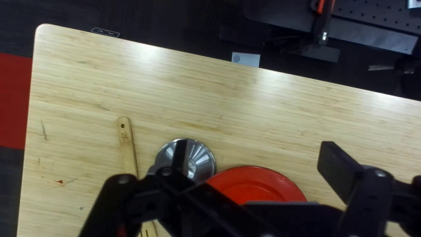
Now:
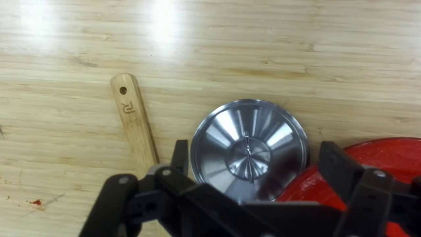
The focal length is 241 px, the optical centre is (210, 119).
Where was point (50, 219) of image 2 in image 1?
[66, 192]
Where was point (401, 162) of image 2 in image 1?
[255, 177]
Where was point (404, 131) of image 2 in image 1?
[261, 162]
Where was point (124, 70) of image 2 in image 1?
[124, 114]
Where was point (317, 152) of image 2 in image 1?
[219, 168]
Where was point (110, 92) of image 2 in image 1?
[115, 125]
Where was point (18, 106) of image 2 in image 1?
[59, 125]
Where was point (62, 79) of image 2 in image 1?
[88, 114]
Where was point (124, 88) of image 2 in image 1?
[123, 124]
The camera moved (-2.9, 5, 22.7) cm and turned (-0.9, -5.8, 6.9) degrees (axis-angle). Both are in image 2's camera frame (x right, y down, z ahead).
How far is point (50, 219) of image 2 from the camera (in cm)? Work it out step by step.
In image 1: (66, 192)
Lens distortion: small
Without the rotation = (66, 192) rotated by (0.9, 5.8, -6.9) degrees = (107, 199)
Parallax in x = 107 − 50 = 57 px
Pixels from centre = 107 − 210 = -103 px
Depth = (focal length × move right − pixels from centre × move ahead) ÷ parallax = (241 × (-2.9) − (-103) × 22.7) ÷ 57 = (-698.9 − (-2338.1)) ÷ 57 = 1639.2 ÷ 57 = 28.8 cm
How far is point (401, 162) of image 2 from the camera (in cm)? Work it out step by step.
In image 1: (255, 177)
Lens distortion: small
Without the rotation = (255, 177) rotated by (0.9, 5.8, -6.9) degrees = (287, 167)
Parallax in x = 287 − 401 = -114 px
Pixels from centre = 287 − 210 = 77 px
Depth = (focal length × move right − pixels from centre × move ahead) ÷ parallax = (241 × (-2.9) − 77 × 22.7) ÷ (-114) = (-698.9 − 1747.9) ÷ (-114) = -2446.8 ÷ (-114) = 21.5 cm
